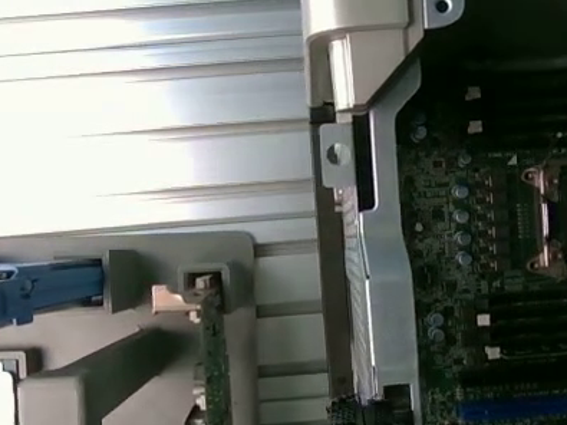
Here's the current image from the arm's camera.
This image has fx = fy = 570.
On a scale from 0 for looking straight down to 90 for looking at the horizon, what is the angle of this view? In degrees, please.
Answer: 5
